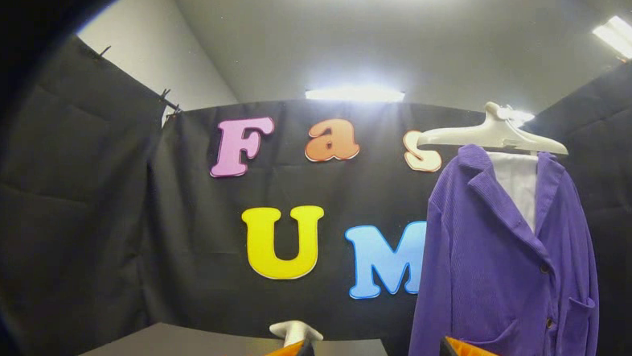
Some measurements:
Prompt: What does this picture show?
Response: A purple jacket hangs on a white hanger in front of a black cloth backdrop decorated with colourful letters, with the gripper's orange tips at the bottom edge.

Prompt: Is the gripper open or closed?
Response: The gripper is open, with its two orange tips apart.

Prompt: Now find how far the purple jacket @ <510, 277> is from the point at <408, 57>.
Response: 2.305 metres.

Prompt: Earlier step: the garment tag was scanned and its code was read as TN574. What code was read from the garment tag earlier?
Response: The garment tag's code was TN574.

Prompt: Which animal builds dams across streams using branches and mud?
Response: The beaver builds dams across streams.

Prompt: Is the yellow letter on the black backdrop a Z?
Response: No, it isn't.

